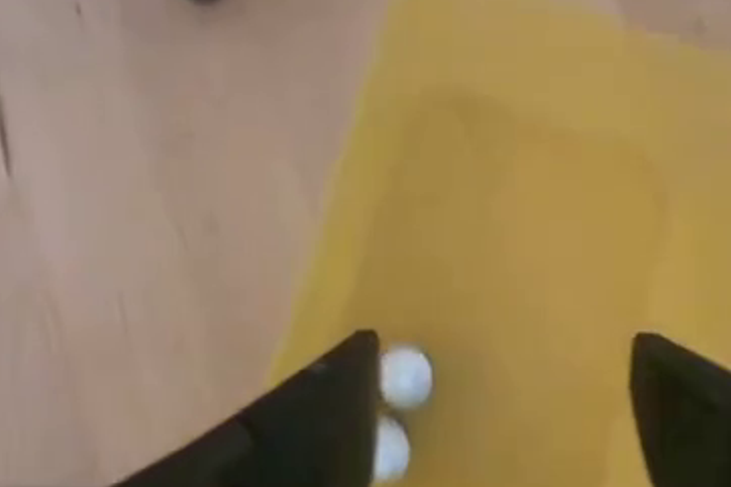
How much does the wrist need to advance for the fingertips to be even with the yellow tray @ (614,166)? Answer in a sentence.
The fingertips would come level with the yellow tray @ (614,166) after a forward move of 151mm.
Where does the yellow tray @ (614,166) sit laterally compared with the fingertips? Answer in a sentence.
Measured left/right from the fingertips, the yellow tray @ (614,166) sits 50mm to the right.
